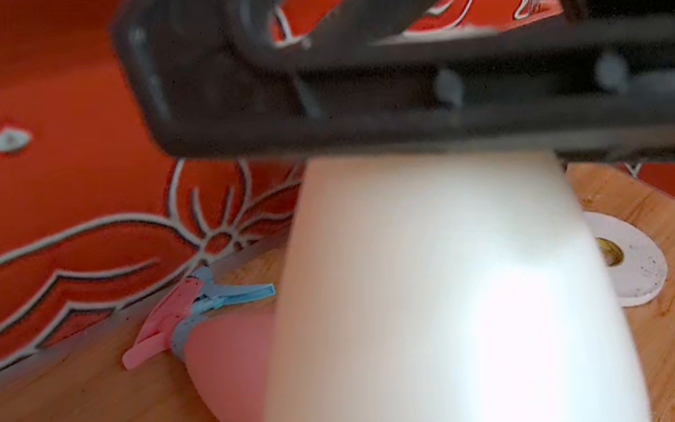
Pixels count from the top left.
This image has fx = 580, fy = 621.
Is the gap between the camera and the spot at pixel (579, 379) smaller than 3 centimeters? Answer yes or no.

No.

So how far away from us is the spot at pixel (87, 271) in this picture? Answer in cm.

The camera is separated from the spot at pixel (87, 271) by 47.3 centimeters.

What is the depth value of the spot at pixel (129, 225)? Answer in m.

The spot at pixel (129, 225) appears at a camera distance of 0.481 meters.

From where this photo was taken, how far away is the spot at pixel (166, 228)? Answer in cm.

The depth of the spot at pixel (166, 228) is 50.2 centimeters.

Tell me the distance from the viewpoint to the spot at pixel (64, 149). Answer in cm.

The distance from the camera to the spot at pixel (64, 149) is 42.9 centimeters.

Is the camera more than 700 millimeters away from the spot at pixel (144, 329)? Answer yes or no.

No.

